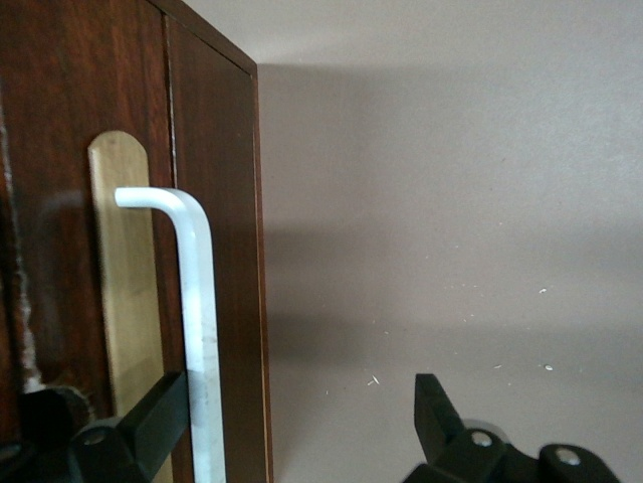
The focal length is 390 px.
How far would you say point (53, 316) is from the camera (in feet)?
0.391

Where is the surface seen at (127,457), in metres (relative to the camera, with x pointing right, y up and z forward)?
(-0.047, -0.050, 0.092)

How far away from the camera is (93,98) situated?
0.134m

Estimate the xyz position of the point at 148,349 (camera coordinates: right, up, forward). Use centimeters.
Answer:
(-7.3, -4.3, 16.1)

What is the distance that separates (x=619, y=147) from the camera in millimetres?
240

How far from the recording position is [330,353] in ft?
0.985

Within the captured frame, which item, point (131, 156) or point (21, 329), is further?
point (131, 156)

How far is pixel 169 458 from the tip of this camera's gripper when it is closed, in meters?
0.061

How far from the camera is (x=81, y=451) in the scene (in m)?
0.098

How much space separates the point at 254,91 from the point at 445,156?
143mm

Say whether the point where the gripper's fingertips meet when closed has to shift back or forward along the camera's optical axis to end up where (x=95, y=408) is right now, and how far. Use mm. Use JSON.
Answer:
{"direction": "back", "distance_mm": 28}

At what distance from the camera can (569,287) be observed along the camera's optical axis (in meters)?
0.257

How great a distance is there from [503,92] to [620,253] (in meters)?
0.127

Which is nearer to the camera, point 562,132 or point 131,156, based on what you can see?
point 131,156

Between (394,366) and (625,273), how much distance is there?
16.5 centimetres

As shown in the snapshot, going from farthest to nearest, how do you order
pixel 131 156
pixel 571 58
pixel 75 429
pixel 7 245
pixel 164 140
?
pixel 571 58, pixel 164 140, pixel 131 156, pixel 75 429, pixel 7 245

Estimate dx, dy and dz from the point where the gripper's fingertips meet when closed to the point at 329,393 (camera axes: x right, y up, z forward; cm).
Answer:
(1.4, -5.4, 14.1)

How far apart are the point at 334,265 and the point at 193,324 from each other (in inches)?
6.23

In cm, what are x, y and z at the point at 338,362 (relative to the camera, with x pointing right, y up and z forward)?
(1.0, -9.0, 30.0)

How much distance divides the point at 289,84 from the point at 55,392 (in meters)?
0.234

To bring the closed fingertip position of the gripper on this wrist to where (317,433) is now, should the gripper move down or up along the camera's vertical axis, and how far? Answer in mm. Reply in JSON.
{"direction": "down", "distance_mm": 88}

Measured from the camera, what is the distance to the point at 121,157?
14.3 centimetres

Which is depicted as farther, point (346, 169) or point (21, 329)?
point (346, 169)

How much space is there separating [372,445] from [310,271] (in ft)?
0.476

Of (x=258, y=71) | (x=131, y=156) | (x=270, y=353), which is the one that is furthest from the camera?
(x=270, y=353)

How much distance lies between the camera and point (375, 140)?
0.271 meters

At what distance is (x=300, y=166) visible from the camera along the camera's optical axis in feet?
0.936
